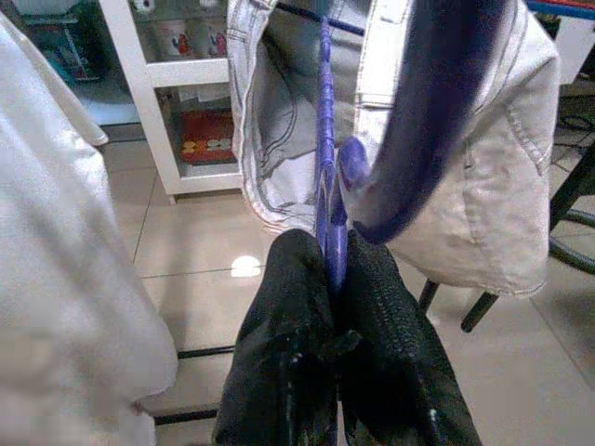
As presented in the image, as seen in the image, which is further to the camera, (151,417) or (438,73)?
(151,417)

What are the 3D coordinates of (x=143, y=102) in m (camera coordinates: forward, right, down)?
(1.011, -0.411, -0.314)

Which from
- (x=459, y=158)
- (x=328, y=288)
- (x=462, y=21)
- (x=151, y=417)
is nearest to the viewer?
(x=462, y=21)

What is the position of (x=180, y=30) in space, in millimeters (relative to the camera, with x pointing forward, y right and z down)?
(1002, -309, -505)

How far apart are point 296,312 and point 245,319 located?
1.1cm

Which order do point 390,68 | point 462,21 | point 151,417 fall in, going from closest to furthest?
point 462,21 → point 390,68 → point 151,417

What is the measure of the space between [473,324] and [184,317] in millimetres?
723

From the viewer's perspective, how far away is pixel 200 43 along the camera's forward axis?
1.019m

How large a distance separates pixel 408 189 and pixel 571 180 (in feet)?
2.344

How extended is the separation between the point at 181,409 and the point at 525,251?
0.728 meters

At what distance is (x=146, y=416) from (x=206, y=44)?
35.34 inches

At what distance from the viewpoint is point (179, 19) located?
37.86 inches

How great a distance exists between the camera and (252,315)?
0.066 m

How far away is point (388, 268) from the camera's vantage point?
0.238 feet

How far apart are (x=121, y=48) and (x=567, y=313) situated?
1.302m

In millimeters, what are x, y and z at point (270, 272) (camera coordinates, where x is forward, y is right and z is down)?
(73, -5, 10)

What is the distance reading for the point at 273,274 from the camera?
7.1cm

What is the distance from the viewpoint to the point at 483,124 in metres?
0.360

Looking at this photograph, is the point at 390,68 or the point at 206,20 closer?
the point at 390,68

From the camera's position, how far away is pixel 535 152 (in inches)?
13.78

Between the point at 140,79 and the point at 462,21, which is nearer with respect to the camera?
the point at 462,21

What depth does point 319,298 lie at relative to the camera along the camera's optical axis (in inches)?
2.60

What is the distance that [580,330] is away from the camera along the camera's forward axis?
0.946 m
